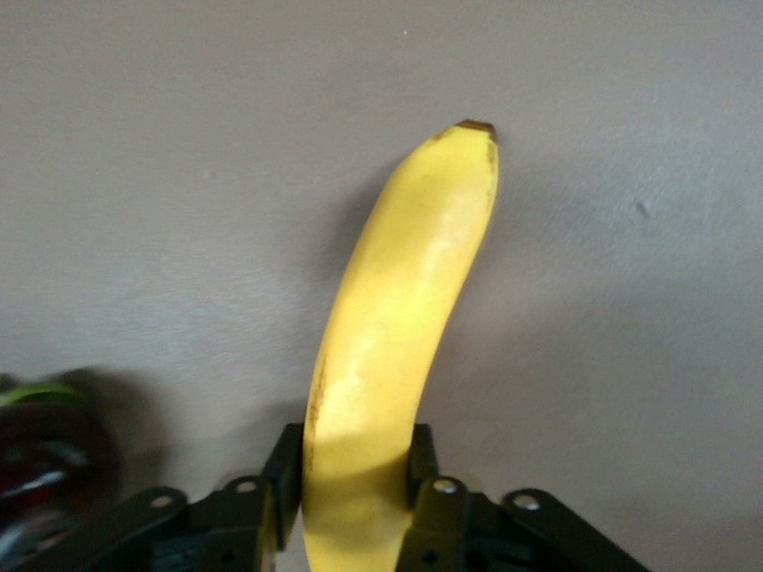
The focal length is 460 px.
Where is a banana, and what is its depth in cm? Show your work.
Location: (425, 229)
Opposite edges: (326, 328), (433, 356)
Size in pixels = √((433 − 326)² + (356 − 328)²) = 111 px
True size ≈ 3.3 cm
Distance = focal length × true size ÷ size in pixels = 460 × 3.3 ÷ 111 = 13.7 cm
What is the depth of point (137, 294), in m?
0.169
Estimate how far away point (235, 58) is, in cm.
16.6
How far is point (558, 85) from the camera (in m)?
0.167
